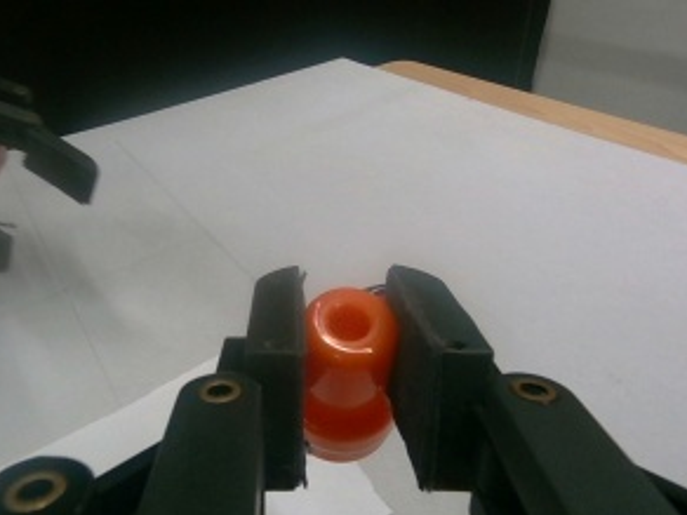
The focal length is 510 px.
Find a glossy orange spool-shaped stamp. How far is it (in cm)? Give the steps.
Location: (351, 325)
Edge pixels: (348, 460), (352, 288)
Apparent size = sqrt((352 - 348)**2 + (460 - 288)**2) = 172 px
Physical size ~ 3.3 cm
Depth = focal length * physical size / apparent size = 510 * 3.3 / 172 = 9.8 cm
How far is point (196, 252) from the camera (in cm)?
31.5
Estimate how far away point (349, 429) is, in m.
0.095
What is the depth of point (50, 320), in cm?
27.6
